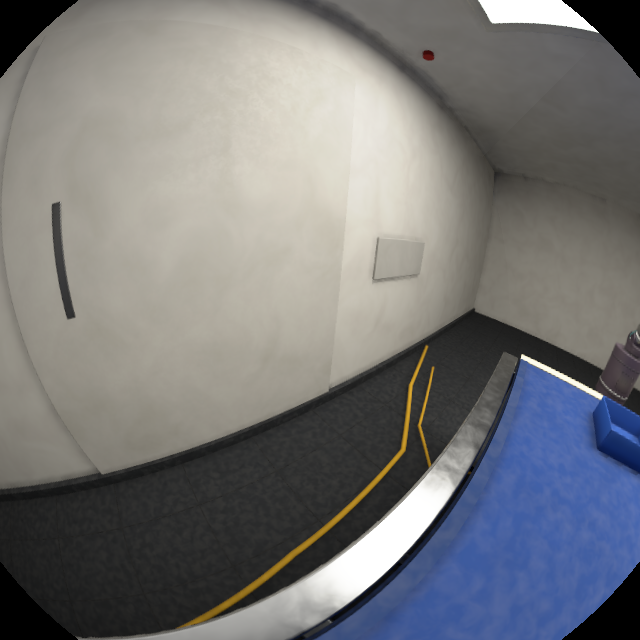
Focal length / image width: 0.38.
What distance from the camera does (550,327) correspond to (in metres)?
3.287

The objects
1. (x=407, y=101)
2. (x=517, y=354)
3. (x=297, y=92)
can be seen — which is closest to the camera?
(x=297, y=92)

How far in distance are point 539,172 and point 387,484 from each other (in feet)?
17.247

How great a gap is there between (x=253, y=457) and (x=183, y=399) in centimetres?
62.1

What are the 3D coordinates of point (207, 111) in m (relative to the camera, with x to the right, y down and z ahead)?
(-0.500, -0.926, 0.705)

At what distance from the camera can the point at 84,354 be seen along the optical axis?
723 millimetres

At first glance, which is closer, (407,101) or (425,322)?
(407,101)

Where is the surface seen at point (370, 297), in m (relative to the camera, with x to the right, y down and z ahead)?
(0.421, -0.188, 1.981)

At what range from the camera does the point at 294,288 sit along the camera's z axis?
1395 millimetres

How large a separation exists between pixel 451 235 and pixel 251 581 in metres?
3.741

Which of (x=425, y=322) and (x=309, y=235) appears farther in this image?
(x=425, y=322)

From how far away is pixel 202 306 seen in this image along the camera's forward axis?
3.522 ft

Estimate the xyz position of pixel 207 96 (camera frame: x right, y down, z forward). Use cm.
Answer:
(-50.4, -100.1, 66.4)

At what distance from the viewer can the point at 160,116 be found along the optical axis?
59.1 centimetres

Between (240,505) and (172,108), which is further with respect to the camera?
(240,505)

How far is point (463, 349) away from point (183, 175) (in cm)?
357.0

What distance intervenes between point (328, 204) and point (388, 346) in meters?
1.666

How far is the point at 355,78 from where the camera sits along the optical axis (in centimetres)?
102.8

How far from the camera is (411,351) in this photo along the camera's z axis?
9.108 ft

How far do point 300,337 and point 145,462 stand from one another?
136.1cm

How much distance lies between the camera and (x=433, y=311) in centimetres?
303.0

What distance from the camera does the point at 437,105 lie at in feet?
5.527

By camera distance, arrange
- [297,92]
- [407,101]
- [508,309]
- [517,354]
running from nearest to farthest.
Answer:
[297,92], [407,101], [517,354], [508,309]
